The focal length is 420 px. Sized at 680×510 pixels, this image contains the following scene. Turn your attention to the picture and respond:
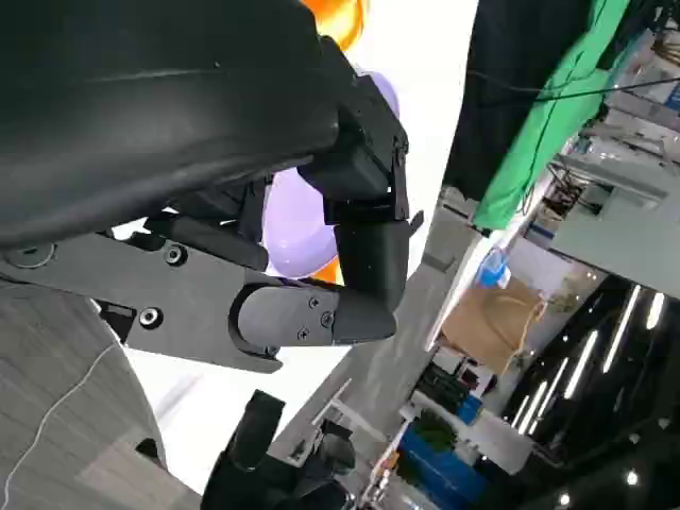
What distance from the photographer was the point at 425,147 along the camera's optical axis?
0.586 metres

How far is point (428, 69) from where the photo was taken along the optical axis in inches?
18.49

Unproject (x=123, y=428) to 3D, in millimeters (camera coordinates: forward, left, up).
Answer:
(1661, 889, -693)

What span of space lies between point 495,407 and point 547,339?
1176mm

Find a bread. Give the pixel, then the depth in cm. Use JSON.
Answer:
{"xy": [338, 16], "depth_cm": 29.6}

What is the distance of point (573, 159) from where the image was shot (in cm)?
135.1

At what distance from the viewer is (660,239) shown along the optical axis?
117.5cm

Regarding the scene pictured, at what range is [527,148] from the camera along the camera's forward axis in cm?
82.8

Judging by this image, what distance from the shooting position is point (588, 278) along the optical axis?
18.767ft

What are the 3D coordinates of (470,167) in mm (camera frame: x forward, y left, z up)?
(907, -270, 194)

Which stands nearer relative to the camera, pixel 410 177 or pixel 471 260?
pixel 410 177

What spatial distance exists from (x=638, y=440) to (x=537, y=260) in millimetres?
2901

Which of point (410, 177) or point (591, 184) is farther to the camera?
point (591, 184)

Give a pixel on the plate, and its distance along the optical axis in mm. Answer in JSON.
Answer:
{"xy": [292, 227], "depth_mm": 403}

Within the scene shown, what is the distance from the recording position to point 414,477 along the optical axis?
5.263 meters

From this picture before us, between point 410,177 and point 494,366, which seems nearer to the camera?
point 410,177

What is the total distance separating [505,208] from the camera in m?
0.925

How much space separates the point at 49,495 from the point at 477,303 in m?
1.665

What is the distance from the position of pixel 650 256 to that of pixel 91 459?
2.029m
